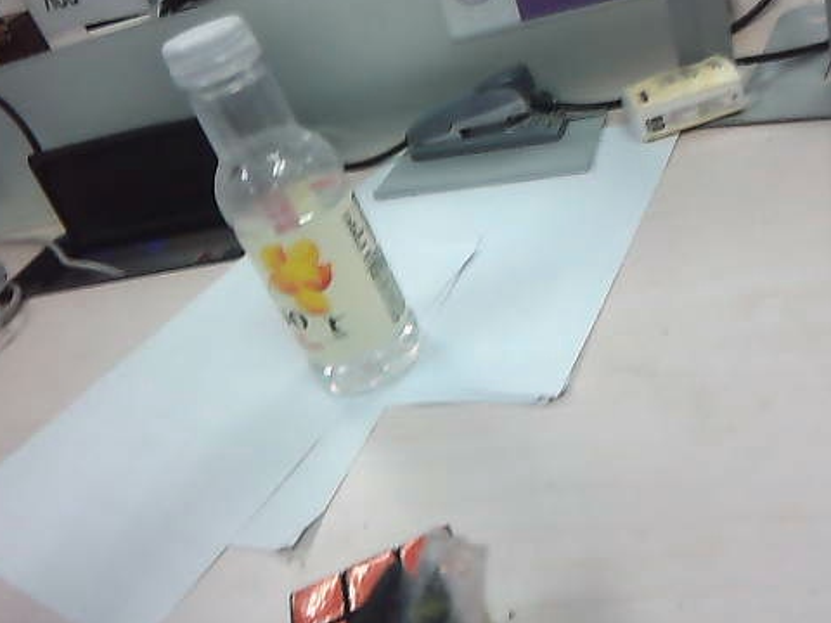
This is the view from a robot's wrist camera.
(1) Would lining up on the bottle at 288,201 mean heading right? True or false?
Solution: false
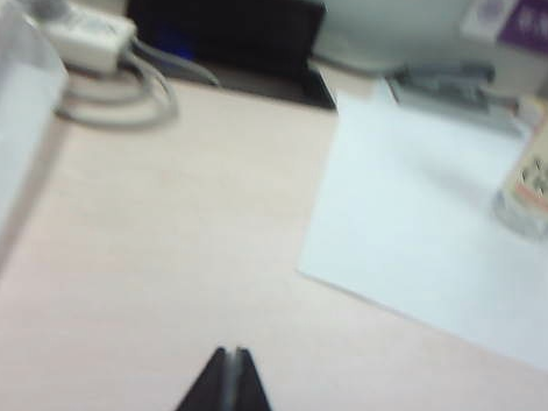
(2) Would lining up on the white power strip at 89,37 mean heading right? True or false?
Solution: false
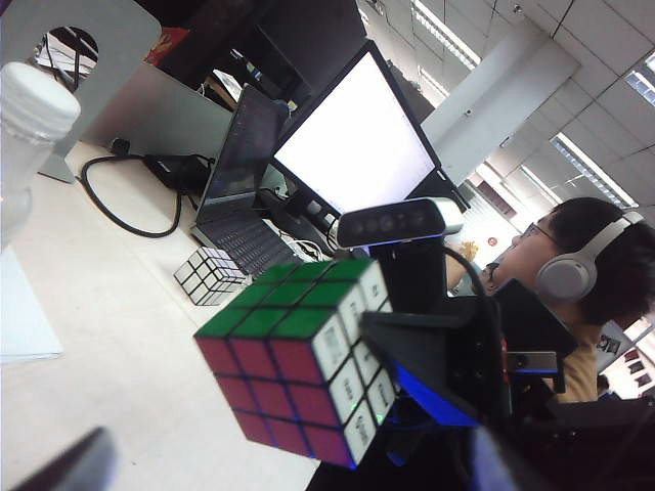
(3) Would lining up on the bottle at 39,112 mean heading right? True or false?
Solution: false
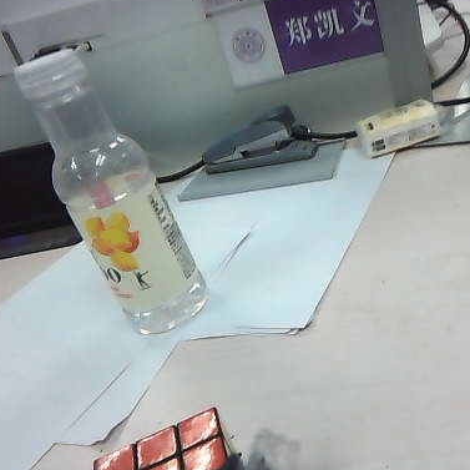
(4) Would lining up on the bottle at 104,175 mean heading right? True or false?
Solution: false
